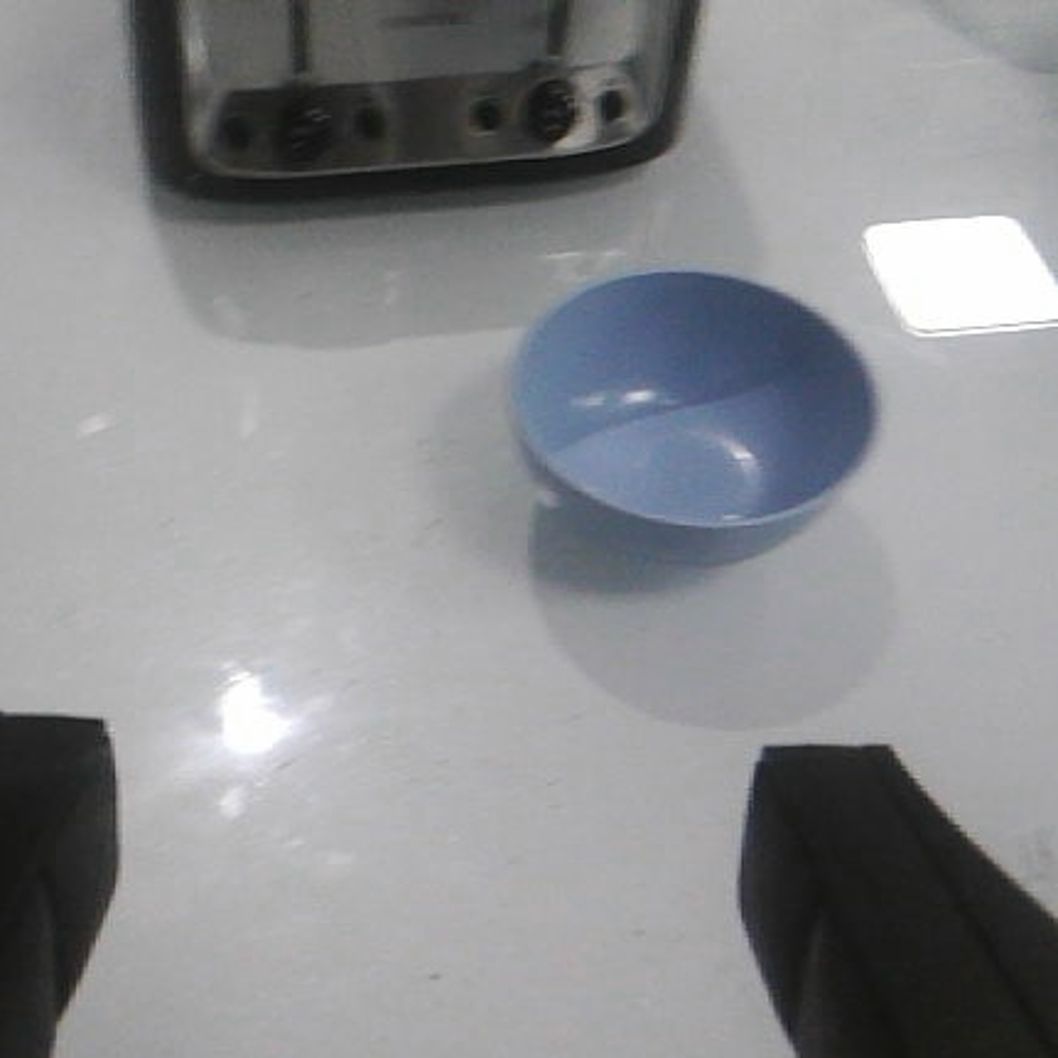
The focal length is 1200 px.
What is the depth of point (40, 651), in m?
0.432
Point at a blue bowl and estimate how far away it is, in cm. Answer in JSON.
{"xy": [691, 406], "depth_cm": 50.0}
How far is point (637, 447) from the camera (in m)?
0.493
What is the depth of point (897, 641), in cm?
43.8
